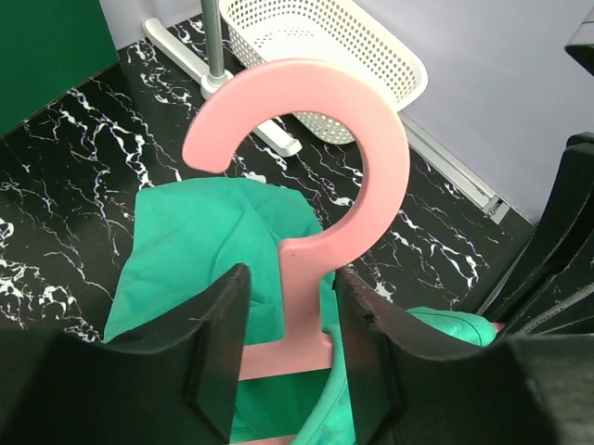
Of the surface at [563, 205] and the surface at [117, 128], is the latter farther from the camera? Answer yes or no. Answer: yes
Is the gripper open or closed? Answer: The gripper is open, with a gap between its two black fingers.
Along the viewing direction, how far away is the surface at [446, 206]? Answer: 604 mm
Find how much deeper the surface at [303, 134] is than the hook at [371, 120] in this image. Answer: 502 mm
Can you tell if the surface at [64, 16] is more than 240 mm away from the camera? Answer yes or no. Answer: yes
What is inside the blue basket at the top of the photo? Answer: The basket is white, not blue, and it looks empty.
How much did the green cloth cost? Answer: Can't tell from the photo.
